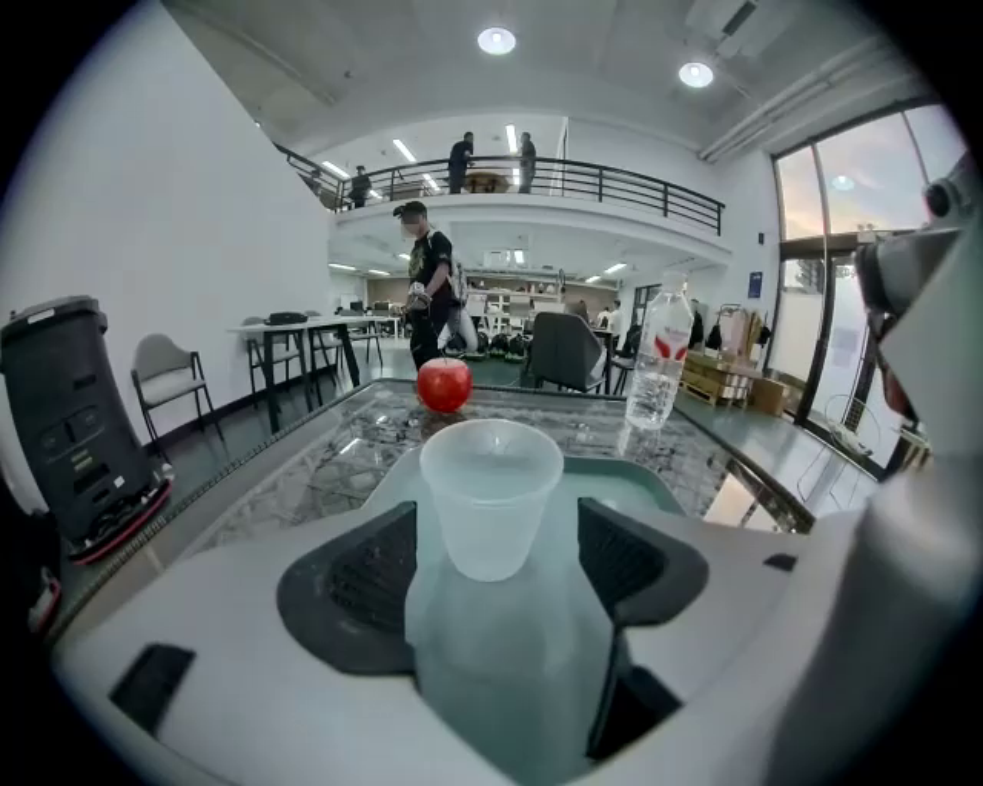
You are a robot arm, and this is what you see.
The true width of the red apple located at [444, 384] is 7.4 cm.
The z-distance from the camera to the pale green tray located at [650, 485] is 19.0 cm.
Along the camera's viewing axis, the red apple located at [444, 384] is 30.2 cm out.
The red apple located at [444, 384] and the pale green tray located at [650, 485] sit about 26.4 cm from each other.
